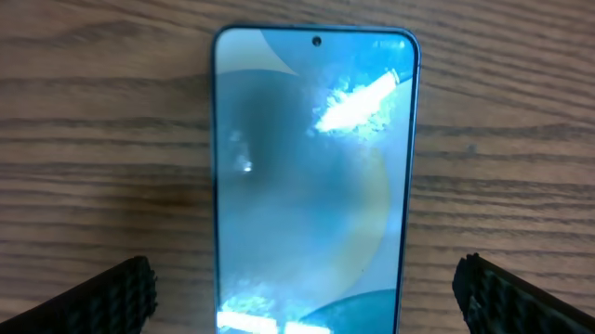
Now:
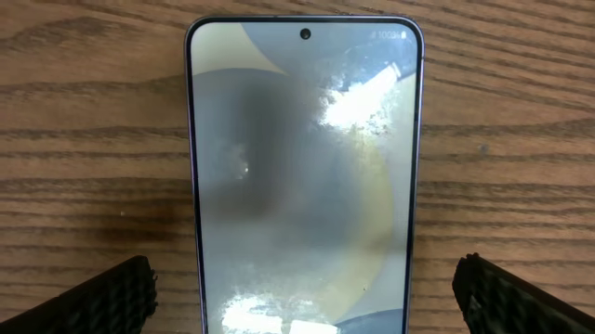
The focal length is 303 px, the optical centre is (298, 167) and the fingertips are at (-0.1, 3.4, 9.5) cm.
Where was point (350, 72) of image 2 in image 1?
[355, 76]
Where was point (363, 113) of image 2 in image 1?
[364, 112]
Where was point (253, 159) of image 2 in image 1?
[266, 150]
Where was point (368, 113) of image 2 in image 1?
[369, 112]
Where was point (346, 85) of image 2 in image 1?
[351, 87]
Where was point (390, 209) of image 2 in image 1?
[387, 198]
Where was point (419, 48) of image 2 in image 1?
[416, 57]
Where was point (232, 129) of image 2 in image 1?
[249, 122]
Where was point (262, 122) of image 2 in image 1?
[275, 117]
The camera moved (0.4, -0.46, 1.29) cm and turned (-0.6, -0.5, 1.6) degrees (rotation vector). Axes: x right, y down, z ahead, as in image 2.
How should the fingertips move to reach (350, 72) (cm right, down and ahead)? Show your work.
Same point in image 1: (355, 76)
Lens distortion: small
Without the rotation = (355, 76) rotated by (0.6, 0.5, -1.6) degrees = (355, 71)
Shift in x = 355 - 350 = 5 px, too small to triangulate
Estimated depth ≈ 9.6 cm
Right of the camera = (x - centre x) · depth / focal length = (350 - 298) · 9.6 / 303 = 1.6 cm
Down from the camera = (y - centre y) · depth / focal length = (72 - 167) · 9.6 / 303 = -3.0 cm
Offset = (right, down, depth) - fingertips = (1.6, -3.0, 9.6) - (-0.1, 3.4, 9.5) = (1.7, -6.4, 0.1) cm
Between the fingers? no
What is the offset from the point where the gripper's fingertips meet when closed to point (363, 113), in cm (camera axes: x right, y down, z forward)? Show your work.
Same point in image 1: (364, 112)
Lens distortion: small
Without the rotation = (364, 112) rotated by (0.6, 0.5, -1.6) degrees = (365, 107)
Shift in y = 107 - 113 = -6 px, too small to triangulate
Estimated depth ≈ 9.8 cm
Right of the camera = (x - centre x) · depth / focal length = (363 - 298) · 9.8 / 303 = 2.1 cm
Down from the camera = (y - centre y) · depth / focal length = (113 - 167) · 9.8 / 303 = -1.7 cm
Offset = (right, down, depth) - fingertips = (2.1, -1.7, 9.8) - (-0.1, 3.4, 9.5) = (2.2, -5.1, 0.3) cm
Between the fingers? no
